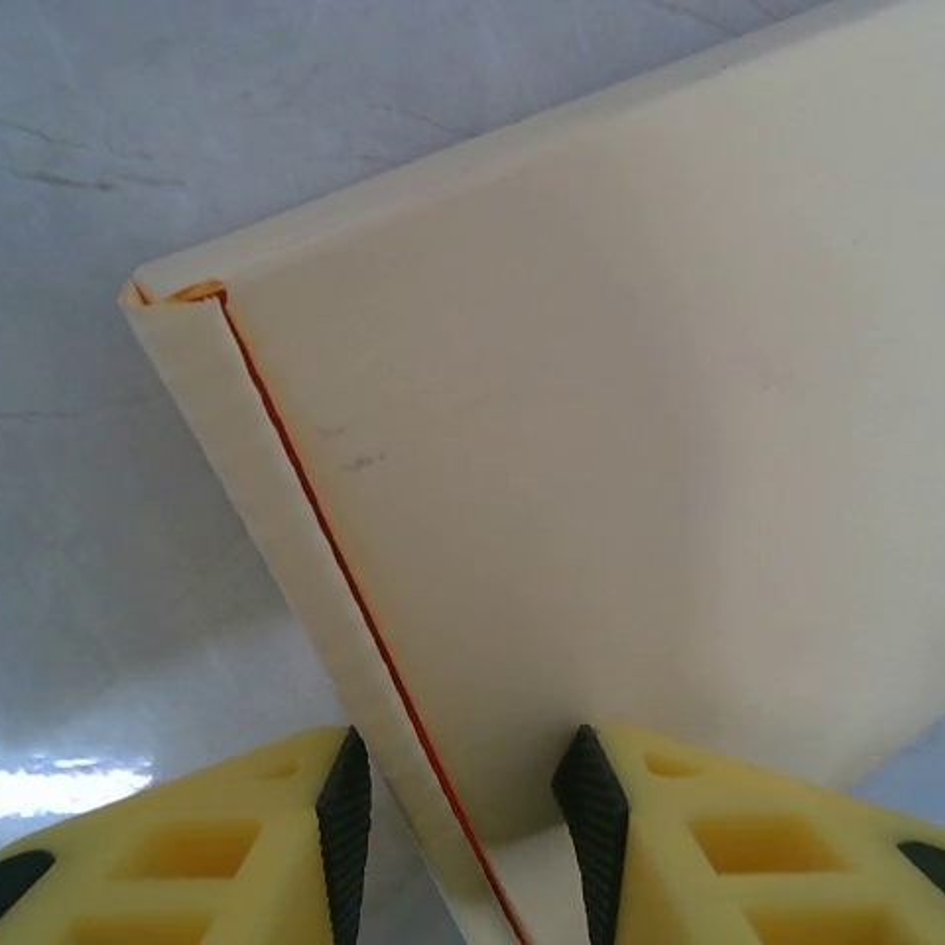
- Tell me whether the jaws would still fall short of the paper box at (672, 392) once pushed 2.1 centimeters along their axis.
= No
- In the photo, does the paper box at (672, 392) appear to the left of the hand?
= No
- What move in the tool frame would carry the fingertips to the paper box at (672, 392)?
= Right 2.2 centimeters / up 4.4 centimeters / forward 1.0 centimeters
